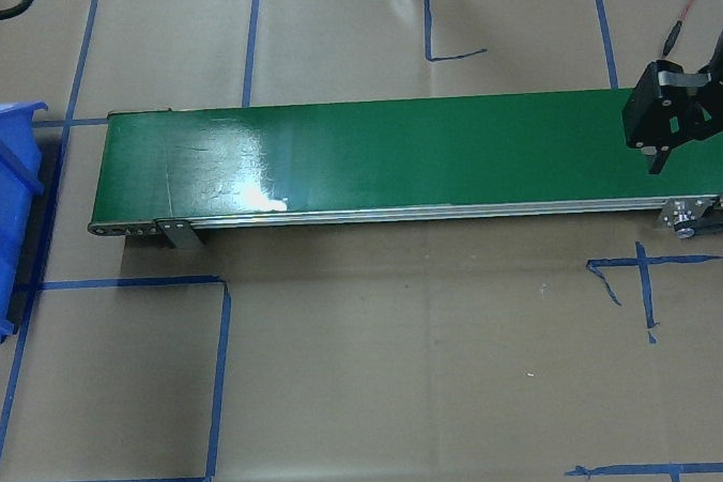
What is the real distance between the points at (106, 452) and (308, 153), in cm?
40.3
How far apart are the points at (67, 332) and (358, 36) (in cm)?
54.3
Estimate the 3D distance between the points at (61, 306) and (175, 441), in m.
0.23
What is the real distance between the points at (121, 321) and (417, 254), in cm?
35.8
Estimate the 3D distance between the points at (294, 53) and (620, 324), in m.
0.57
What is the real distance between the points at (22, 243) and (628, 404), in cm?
74.0
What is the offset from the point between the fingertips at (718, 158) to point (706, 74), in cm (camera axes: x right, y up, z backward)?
-4.2, 3.7, 8.7
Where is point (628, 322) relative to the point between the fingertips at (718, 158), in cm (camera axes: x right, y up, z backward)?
2.2, -13.4, -30.6
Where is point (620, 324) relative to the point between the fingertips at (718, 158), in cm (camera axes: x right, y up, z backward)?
1.4, -13.6, -30.6
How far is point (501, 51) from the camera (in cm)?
101.5
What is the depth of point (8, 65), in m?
1.05
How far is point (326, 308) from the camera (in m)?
0.87
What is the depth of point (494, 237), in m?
0.90
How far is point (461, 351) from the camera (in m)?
0.84
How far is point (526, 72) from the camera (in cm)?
99.6
